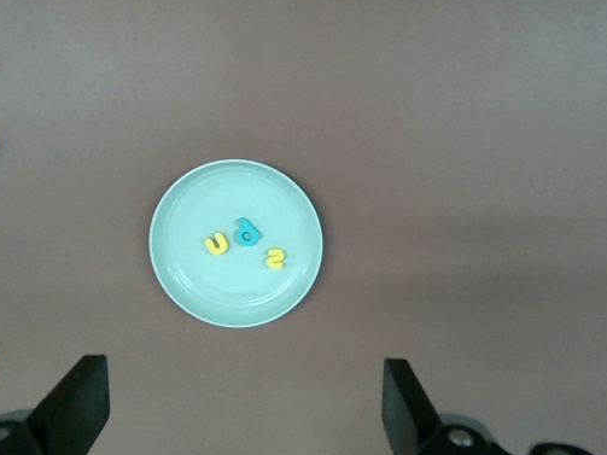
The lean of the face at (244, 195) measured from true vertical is 87°.
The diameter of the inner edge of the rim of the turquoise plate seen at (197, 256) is 188 mm.
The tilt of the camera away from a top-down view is 13°.
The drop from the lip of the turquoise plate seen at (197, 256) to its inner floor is 17 mm.
